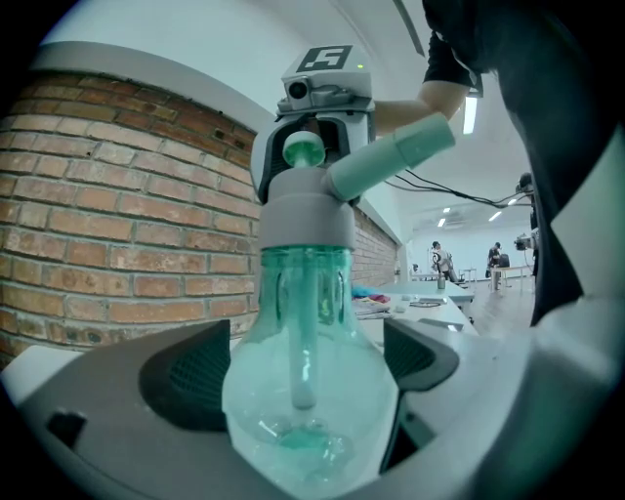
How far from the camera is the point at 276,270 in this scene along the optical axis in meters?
0.080

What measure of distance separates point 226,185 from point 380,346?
0.619 meters

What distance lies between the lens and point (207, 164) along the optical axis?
334 millimetres

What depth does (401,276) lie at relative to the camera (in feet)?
7.330

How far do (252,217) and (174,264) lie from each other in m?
0.258

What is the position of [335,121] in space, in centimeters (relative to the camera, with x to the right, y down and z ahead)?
(2.2, -11.4, 10.6)

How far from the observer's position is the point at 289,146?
95 mm

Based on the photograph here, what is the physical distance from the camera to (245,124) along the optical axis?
1.265 feet

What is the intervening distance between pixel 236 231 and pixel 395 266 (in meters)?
2.440

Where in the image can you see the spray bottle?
[311,409]

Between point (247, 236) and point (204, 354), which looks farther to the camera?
point (247, 236)

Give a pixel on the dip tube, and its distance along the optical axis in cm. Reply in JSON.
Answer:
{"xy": [303, 332], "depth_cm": 8.3}

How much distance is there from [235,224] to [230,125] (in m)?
0.359

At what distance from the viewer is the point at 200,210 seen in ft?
1.059

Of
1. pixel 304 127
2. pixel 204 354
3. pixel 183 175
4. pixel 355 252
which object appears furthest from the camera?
pixel 355 252

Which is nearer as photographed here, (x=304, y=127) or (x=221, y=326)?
(x=221, y=326)

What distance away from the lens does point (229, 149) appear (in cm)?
38.4

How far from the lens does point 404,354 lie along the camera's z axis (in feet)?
0.185

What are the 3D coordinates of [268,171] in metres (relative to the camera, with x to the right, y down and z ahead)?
(-0.035, -0.064, 0.110)
